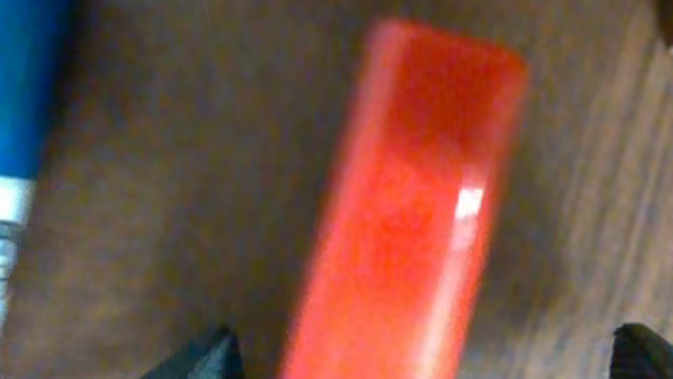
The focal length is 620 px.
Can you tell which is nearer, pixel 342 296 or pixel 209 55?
pixel 342 296

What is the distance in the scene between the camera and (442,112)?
3.27 inches

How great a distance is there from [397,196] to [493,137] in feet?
0.053

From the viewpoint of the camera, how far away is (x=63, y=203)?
4.71 inches

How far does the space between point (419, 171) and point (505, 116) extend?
1.5 cm

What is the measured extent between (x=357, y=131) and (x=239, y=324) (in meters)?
0.048

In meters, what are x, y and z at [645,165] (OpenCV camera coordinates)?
(0.058, -0.004, 0.109)

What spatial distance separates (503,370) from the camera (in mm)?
112

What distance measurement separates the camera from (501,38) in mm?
112

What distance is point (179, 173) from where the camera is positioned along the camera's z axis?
0.118m

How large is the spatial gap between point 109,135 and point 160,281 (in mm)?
28

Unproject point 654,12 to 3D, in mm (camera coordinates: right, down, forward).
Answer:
(61, -34, 108)

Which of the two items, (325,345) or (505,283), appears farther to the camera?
(505,283)

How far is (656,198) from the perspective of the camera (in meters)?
0.109

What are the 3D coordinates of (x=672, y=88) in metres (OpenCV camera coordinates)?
(0.064, -0.019, 0.109)

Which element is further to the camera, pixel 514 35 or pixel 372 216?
pixel 514 35

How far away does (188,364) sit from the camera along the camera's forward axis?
0.085 m

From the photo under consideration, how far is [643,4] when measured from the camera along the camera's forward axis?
10.9 cm

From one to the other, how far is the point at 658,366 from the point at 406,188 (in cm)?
3.9

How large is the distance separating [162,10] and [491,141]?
6.9 cm

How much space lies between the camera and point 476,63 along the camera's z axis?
84 mm
